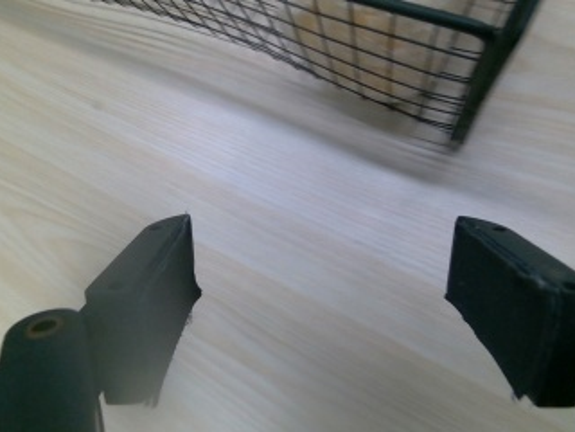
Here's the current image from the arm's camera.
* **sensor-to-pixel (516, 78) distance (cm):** 17
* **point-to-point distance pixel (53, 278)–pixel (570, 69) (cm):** 27
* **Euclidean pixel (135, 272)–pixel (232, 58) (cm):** 17
